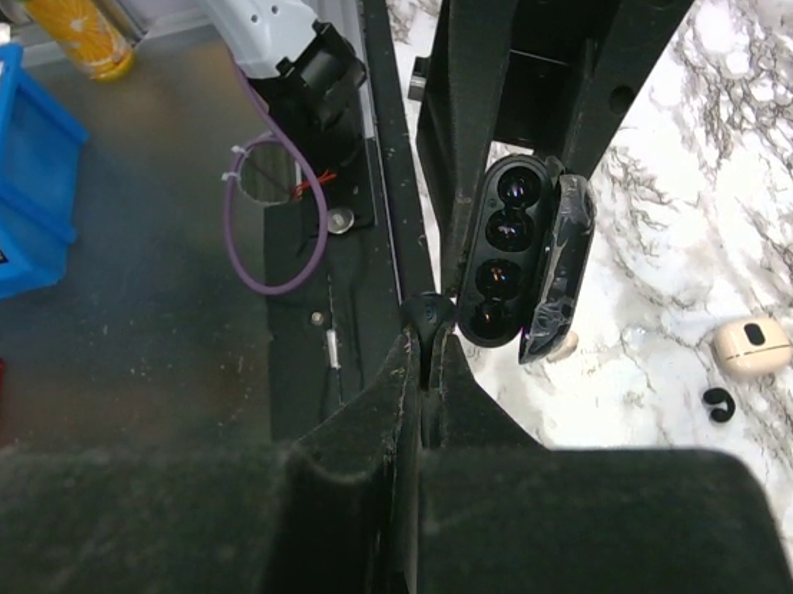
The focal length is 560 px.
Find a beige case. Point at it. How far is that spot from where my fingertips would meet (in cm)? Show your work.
Where the fingertips would meet: at (431, 343), depth: about 14.9 cm
Beige case: at (752, 345), depth: about 43.2 cm
Ahead = object depth - fingertip depth = 43.2 - 14.9 = 28.3 cm
Right of the fingertips: about 23.6 cm
Down from the fingertips: about 3.9 cm
Total distance = sqrt(ahead^2 + right^2 + down^2) = sqrt(28.3^2 + 23.6^2 + 3.9^2) = 37.1 cm
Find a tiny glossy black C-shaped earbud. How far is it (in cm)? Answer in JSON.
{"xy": [716, 395], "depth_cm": 43.5}
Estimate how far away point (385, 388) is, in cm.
10.2
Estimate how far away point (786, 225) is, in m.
0.497
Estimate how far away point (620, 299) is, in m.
0.487
